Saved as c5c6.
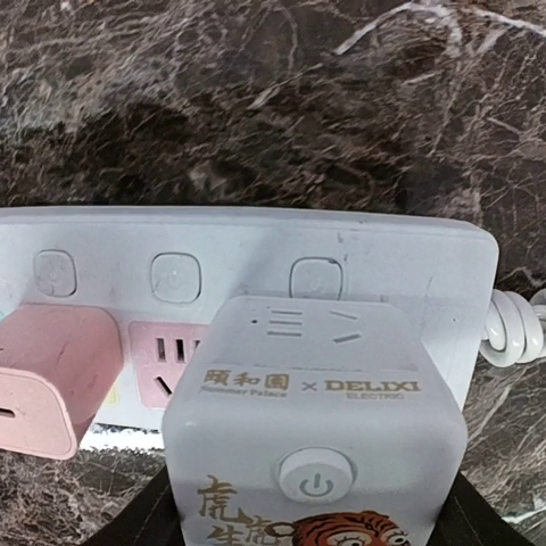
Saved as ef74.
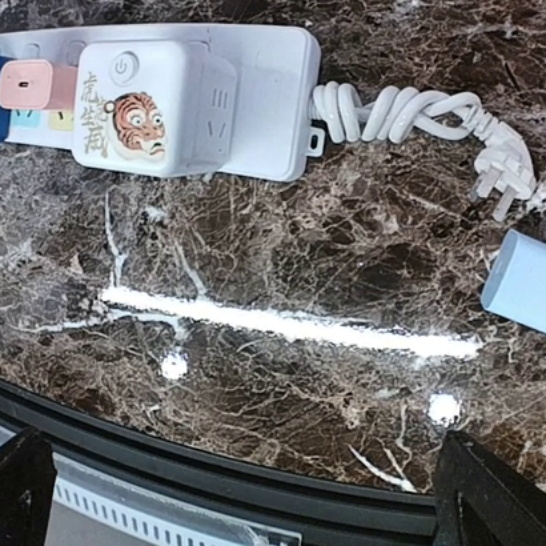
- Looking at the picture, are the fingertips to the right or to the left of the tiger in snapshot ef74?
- right
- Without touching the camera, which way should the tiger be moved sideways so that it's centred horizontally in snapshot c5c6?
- left
